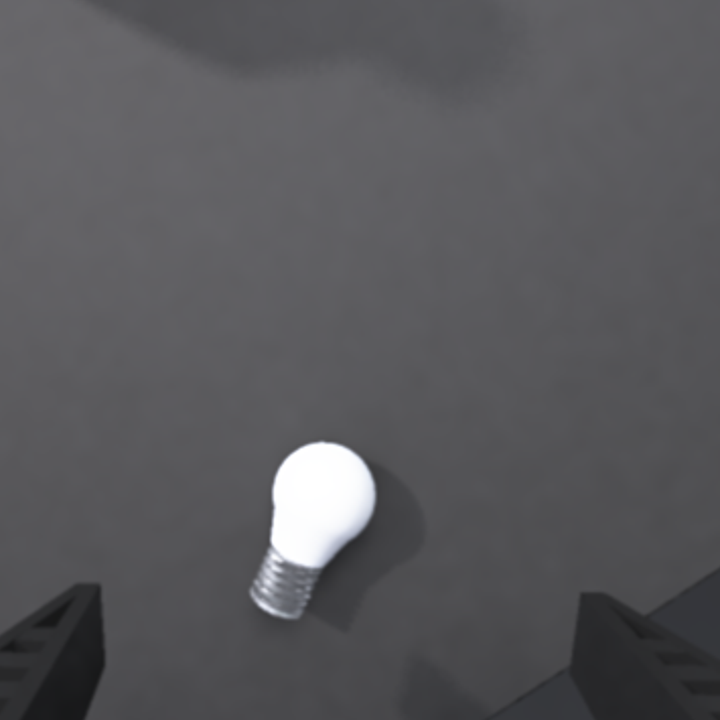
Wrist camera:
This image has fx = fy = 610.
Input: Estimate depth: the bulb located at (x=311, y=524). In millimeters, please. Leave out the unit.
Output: 164
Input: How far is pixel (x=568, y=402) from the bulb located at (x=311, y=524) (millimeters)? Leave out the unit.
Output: 85
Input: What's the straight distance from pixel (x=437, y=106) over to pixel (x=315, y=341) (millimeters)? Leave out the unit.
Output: 80
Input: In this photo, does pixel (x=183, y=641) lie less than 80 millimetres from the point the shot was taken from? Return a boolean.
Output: false
